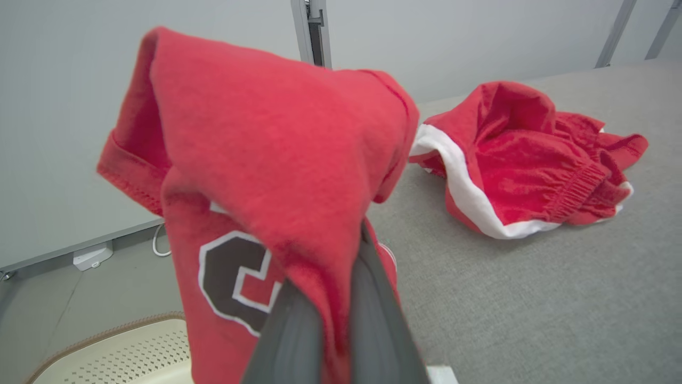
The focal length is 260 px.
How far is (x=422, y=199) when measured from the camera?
272mm

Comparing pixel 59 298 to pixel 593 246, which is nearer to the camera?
pixel 593 246

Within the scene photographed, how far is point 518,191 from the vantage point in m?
0.207

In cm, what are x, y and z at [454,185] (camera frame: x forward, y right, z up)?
(19.5, 8.7, 0.3)

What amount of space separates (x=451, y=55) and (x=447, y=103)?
0.391 metres

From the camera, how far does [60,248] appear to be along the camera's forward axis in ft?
2.180

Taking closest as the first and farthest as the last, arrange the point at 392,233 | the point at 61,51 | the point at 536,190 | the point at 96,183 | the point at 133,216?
the point at 536,190 → the point at 392,233 → the point at 61,51 → the point at 96,183 → the point at 133,216

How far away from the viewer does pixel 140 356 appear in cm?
44.7

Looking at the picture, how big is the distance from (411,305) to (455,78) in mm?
773

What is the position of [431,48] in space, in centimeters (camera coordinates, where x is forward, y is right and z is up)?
(69.3, 25.1, 38.3)

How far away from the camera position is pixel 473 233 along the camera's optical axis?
22.9 centimetres

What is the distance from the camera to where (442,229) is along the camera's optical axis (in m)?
0.241

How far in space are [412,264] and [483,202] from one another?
0.080 meters

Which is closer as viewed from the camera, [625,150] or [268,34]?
[625,150]

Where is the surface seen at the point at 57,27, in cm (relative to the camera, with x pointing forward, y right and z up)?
(42.3, -50.3, 28.9)

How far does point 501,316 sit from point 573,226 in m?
0.111

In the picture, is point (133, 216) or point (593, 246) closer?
point (593, 246)

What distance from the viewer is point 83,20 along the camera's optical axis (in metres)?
0.433

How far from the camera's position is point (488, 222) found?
0.191 metres

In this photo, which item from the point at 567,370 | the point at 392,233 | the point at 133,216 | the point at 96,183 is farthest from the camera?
the point at 133,216

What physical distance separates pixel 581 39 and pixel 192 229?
1.266 metres

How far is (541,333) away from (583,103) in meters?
0.384

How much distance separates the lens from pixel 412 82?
0.739 meters
